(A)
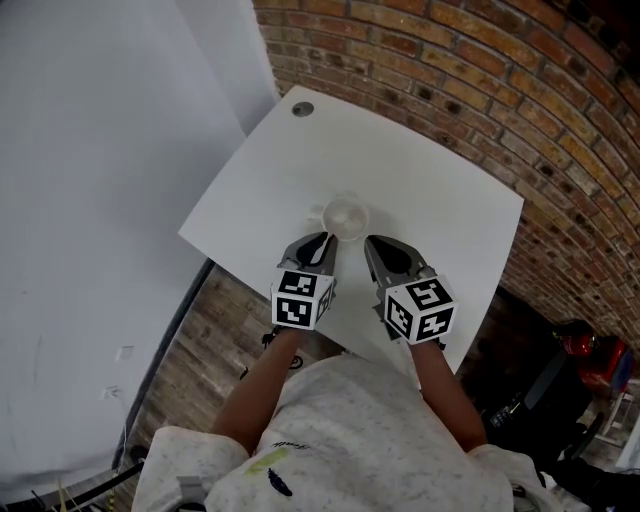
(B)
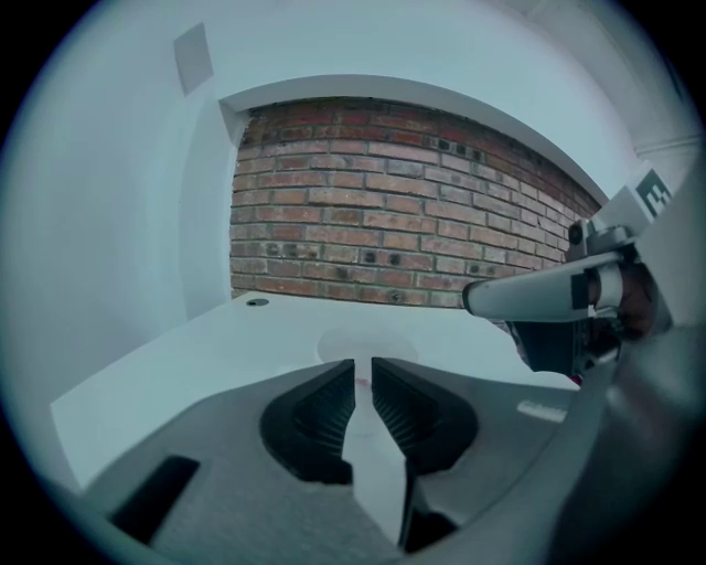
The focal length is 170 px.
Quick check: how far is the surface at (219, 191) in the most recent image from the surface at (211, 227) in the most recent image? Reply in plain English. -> Estimated: 12.8 cm.
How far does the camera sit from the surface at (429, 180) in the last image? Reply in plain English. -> It's roughly 45.2 cm from the lens.
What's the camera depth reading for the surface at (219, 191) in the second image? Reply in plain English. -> 42.4 cm, roughly.
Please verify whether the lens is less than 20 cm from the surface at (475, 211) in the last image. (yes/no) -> no
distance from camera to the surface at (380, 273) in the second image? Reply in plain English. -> The camera is 51.2 cm from the surface at (380, 273) in the second image.
